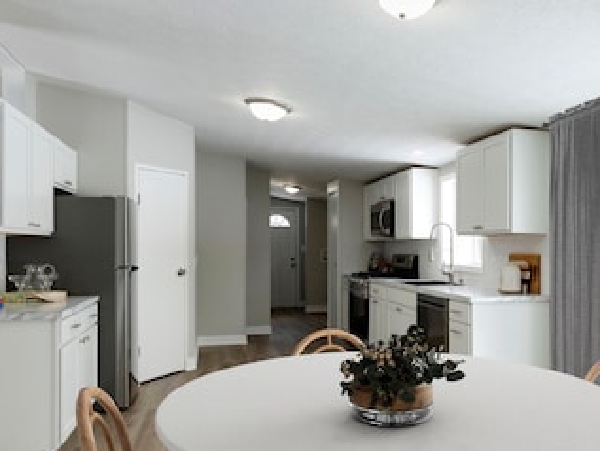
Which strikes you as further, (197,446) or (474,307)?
(474,307)

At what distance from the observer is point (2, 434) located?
2.97 metres

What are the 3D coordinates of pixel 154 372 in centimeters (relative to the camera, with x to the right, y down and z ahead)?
(-134, 138, 507)

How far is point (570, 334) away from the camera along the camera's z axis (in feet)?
11.3

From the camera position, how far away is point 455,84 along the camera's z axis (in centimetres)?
324

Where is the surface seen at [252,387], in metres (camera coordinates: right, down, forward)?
(-0.15, 0.56, 1.82)

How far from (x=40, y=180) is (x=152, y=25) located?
1374mm

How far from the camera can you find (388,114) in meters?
4.10

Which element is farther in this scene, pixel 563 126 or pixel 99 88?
pixel 99 88

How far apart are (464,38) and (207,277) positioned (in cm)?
502

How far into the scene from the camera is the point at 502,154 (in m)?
3.98

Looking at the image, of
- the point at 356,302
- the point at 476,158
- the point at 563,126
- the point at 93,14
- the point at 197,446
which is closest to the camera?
the point at 197,446

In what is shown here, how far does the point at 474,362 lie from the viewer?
2109mm

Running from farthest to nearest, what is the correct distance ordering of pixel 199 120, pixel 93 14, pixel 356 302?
pixel 356 302 > pixel 199 120 > pixel 93 14

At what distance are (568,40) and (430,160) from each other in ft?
11.1

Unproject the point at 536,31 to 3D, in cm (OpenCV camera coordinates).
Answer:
(112, -91, 241)

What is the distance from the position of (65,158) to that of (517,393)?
3.79 meters

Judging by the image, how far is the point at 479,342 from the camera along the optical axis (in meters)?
3.65

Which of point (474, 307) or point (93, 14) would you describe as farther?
point (474, 307)

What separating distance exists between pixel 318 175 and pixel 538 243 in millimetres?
4148

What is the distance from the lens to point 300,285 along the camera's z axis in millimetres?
10699

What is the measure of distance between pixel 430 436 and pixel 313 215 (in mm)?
9437

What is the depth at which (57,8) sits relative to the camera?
9.72 feet
